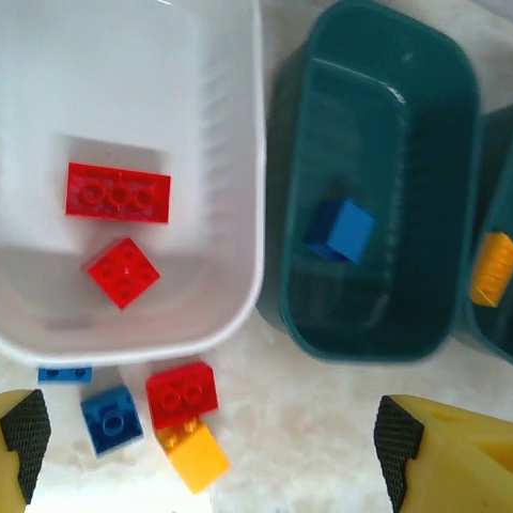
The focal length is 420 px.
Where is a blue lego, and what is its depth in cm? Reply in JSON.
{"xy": [110, 414], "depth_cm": 26.3}
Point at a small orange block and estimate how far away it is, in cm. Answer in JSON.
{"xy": [499, 259], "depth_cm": 39.7}
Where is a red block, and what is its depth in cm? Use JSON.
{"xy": [100, 192], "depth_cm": 25.8}
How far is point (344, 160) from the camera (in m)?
0.353
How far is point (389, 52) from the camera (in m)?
0.320
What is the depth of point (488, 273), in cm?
39.4
